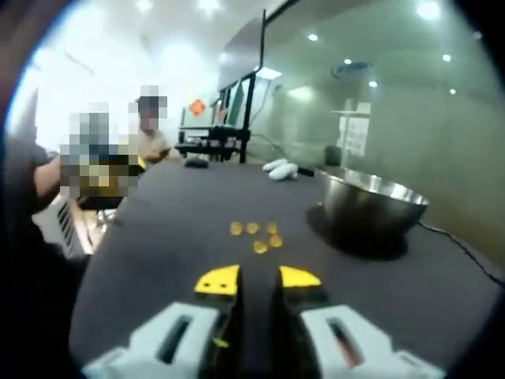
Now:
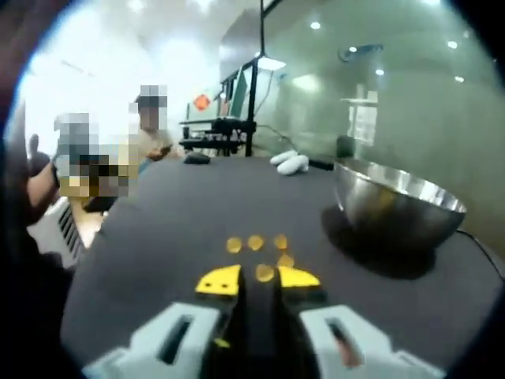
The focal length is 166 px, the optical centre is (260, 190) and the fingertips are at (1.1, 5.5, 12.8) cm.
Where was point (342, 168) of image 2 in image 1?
[321, 174]
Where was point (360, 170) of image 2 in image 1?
[341, 176]
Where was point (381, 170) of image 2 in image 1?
[356, 176]
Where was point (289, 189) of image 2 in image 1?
[280, 192]
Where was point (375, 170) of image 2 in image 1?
[351, 176]
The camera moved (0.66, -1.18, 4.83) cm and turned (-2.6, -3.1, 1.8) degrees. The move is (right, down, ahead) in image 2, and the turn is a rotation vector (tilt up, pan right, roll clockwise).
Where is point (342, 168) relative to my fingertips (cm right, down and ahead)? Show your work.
In image 1: (321, 174)
Lens distortion: too large to triangulate
Estimated depth ~ 15.4 cm
Right of the camera ~ 8.3 cm
Down from the camera ~ -2.3 cm
Offset = (right, down, depth) - fingertips = (8.3, -2.3, 15.4) - (1.1, 5.5, 12.8) = (7.2, -7.8, 2.6) cm
If I closed now, would that point be between the fingertips? no
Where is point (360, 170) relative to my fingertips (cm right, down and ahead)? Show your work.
In image 1: (341, 176)
Lens distortion: too large to triangulate
Estimated depth ~ 23.4 cm
Right of the camera ~ 16.4 cm
Down from the camera ~ -3.2 cm
Offset = (right, down, depth) - fingertips = (16.4, -3.2, 23.4) - (1.1, 5.5, 12.8) = (15.3, -8.7, 10.6) cm
If I closed now, would that point be between the fingertips? no
